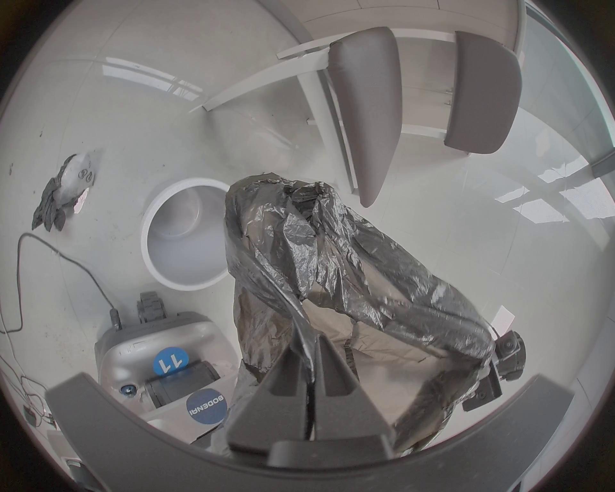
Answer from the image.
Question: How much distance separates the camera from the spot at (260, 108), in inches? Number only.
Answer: 18.9

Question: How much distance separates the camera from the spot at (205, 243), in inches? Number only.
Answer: 16.7

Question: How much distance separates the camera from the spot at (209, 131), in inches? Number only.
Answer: 15.4

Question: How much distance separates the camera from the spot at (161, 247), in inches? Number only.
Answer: 14.0

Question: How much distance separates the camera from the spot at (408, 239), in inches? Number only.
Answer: 34.3

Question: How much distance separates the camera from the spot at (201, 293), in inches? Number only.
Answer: 22.2

